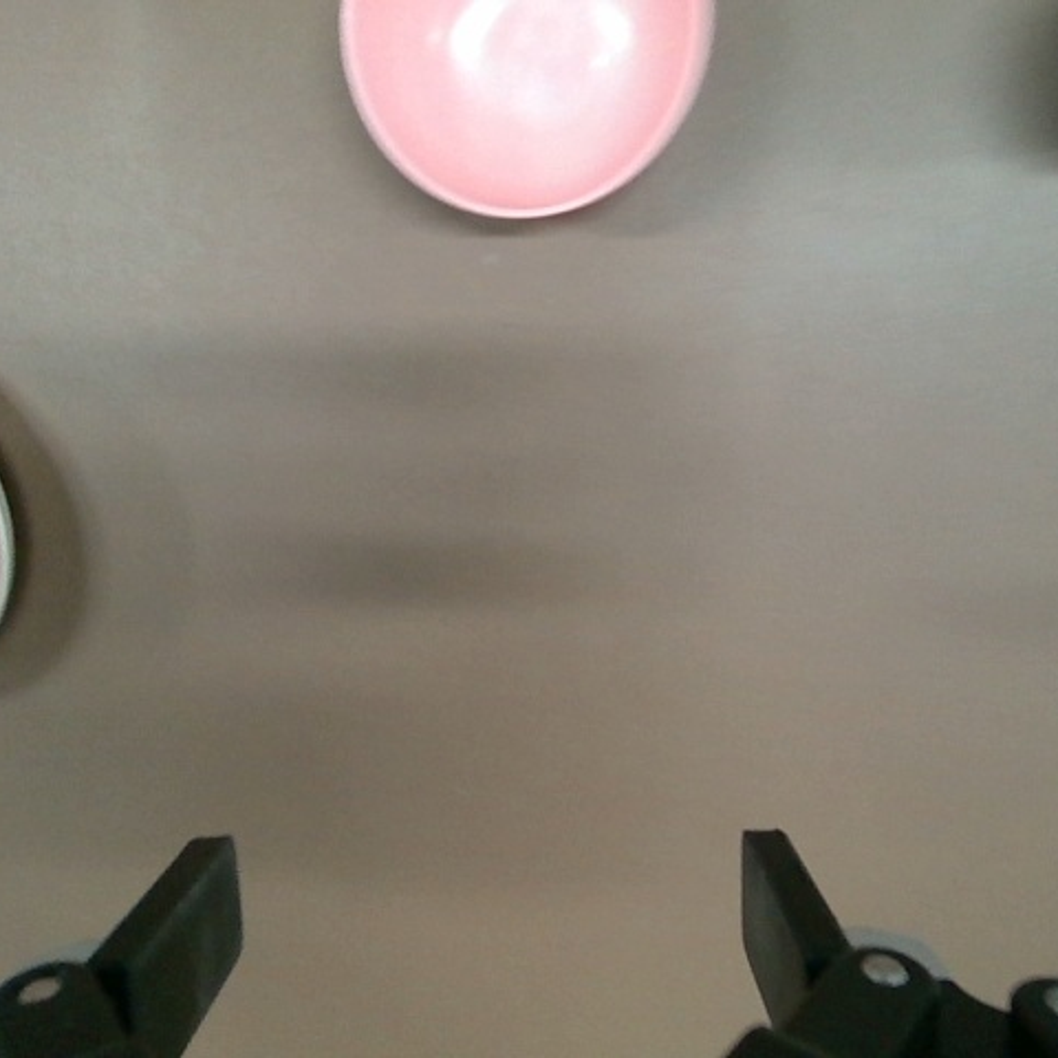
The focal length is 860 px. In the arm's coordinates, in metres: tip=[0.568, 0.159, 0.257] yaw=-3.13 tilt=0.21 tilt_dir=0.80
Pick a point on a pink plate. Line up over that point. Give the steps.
Pink plate: at (516, 109)
Where the gripper would land: (600, 515)
Error right in the picture ≈ -0.034 m
Error up in the picture ≈ 0.180 m
Picture right, in the arm's axes = (cos(yaw), sin(yaw)) = (cos(-3.13), sin(-3.13)) = (-1.000, -0.012)
Picture up, in the arm's axes = (-sin(yaw), cos(yaw)) = (0.012, -1.000)
Move = error right * picture right + error up * picture up = -0.034 * (-1.000, -0.012) + 0.180 * (0.012, -1.000) = (0.036, -0.180) m
Target = tip + move = (0.568, 0.159) + (0.036, -0.180) = (0.604, -0.021) m
Length of the move = sqrt(0.036^2 + (-0.180)^2) = 0.184 m
Lined up already (within 0.02 m)? 0.184 >= 0.02, so no
